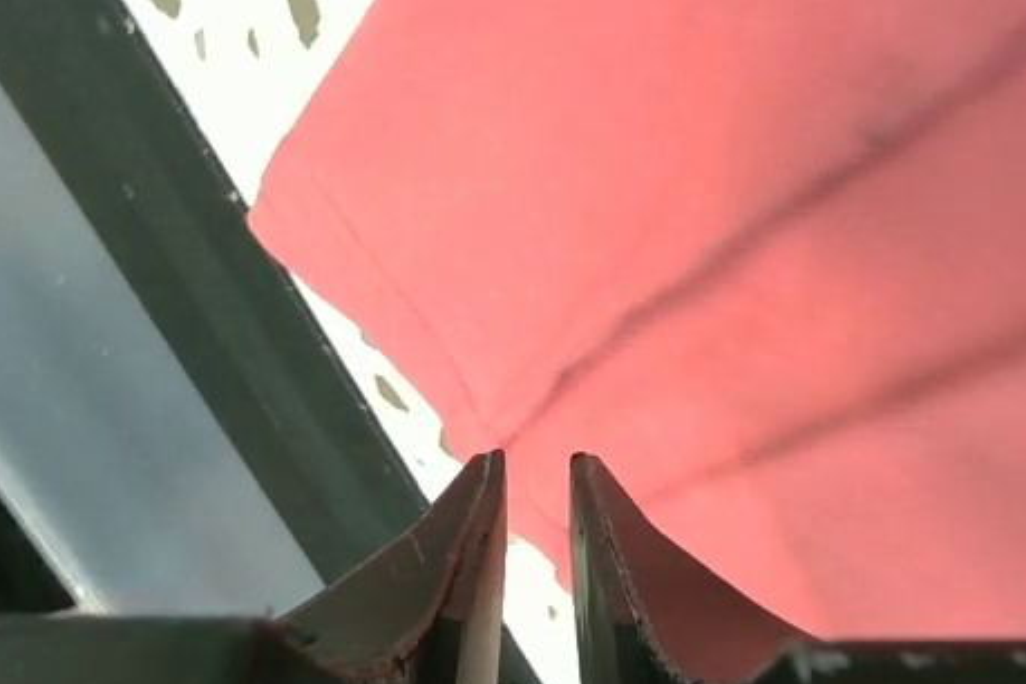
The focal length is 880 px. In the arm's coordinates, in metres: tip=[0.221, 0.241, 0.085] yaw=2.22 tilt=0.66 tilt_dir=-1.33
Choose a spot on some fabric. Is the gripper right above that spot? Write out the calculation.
Fabric: at (781, 164)
Spot straight below the gripper: (748, 271)
Error right in the image ≈ 0.003 m
Error up in the image ≈ 0.028 m
Image right, in the arm's axes = (cos(yaw), sin(yaw)) = (cos(2.22), sin(2.22)) = (-0.605, 0.797)
Image up, in the arm's axes = (-sin(yaw), cos(yaw)) = (-0.797, -0.605)
Move = error right · image right + error up · image up = 0.003 · (-0.605, 0.797) + 0.028 · (-0.797, -0.605) = (-0.024, -0.015) m
Target = tip + move = (0.221, 0.241) + (-0.024, -0.015) = (0.197, 0.226) m
Distance to move = √((-0.024)² + (-0.015)²) = 0.028 m
Lined up (within 0.02 m)? 0.028 ≥ 0.02, so no
